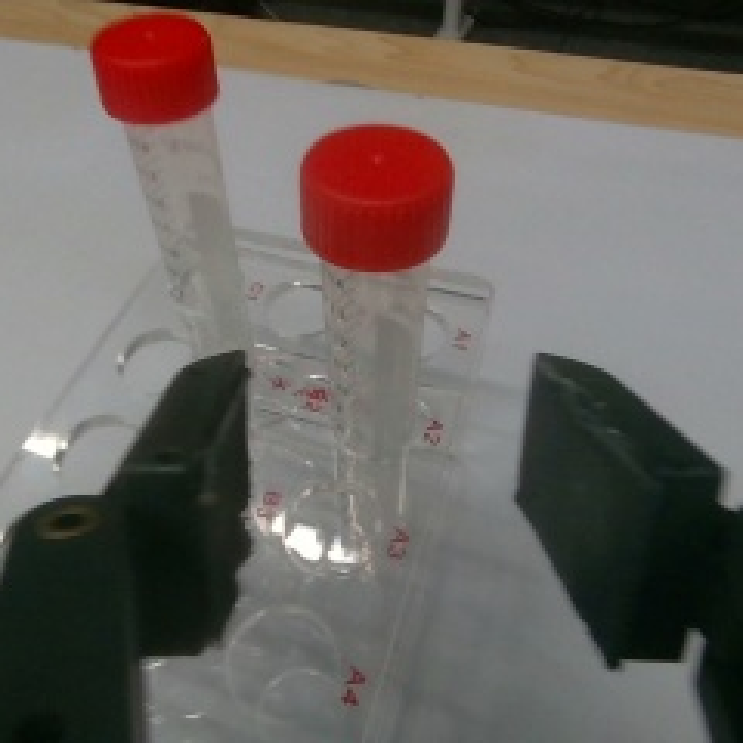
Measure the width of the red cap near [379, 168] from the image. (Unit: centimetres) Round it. 2
